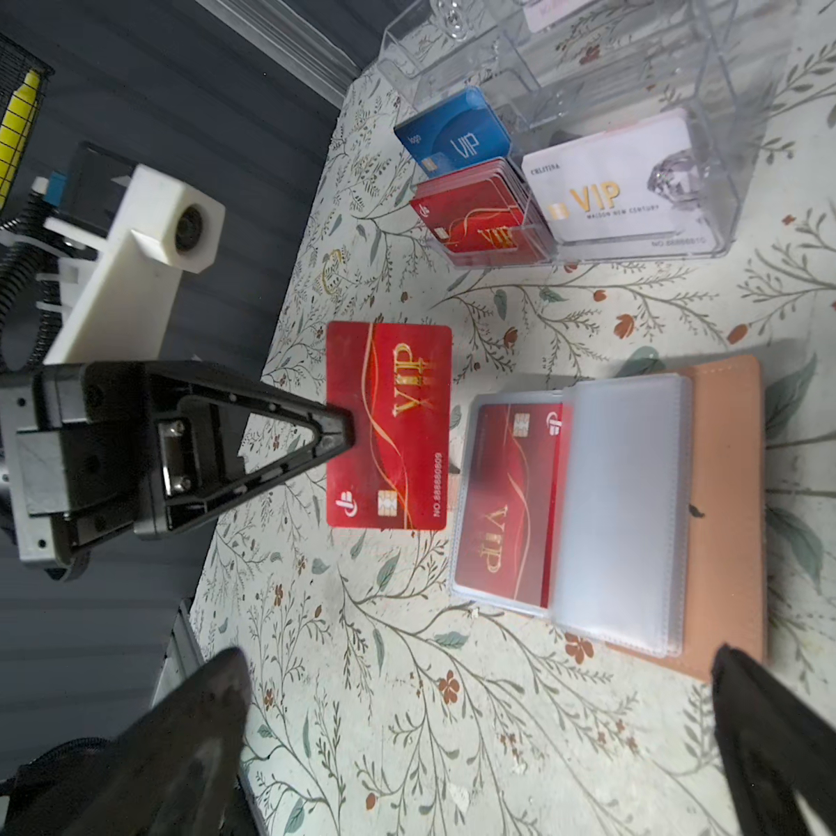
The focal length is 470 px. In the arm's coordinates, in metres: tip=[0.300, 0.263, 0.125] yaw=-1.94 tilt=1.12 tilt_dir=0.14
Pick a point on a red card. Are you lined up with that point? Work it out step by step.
Red card: pixel (389, 364)
Where the gripper would land if it went straight down: (681, 660)
Offset right in the picture ≈ -0.073 m
Offset up in the picture ≈ 0.107 m
Picture right, in the arm's axes = (cos(yaw), sin(yaw)) = (cos(-1.94), sin(-1.94)) = (-0.361, -0.933)
Picture up, in the arm's axes = (-sin(yaw), cos(yaw)) = (0.933, -0.361)
Move = offset right × picture right + offset up × picture up = -0.073 × (-0.361, -0.933) + 0.107 × (0.933, -0.361) = (0.126, 0.029) m
New position = tip + move = (0.300, 0.263) + (0.126, 0.029) = (0.426, 0.292) m
Distance to move = √(0.126² + 0.029²) = 0.129 m
Lined up (within 0.02 m)? 0.129 ≥ 0.02, so no
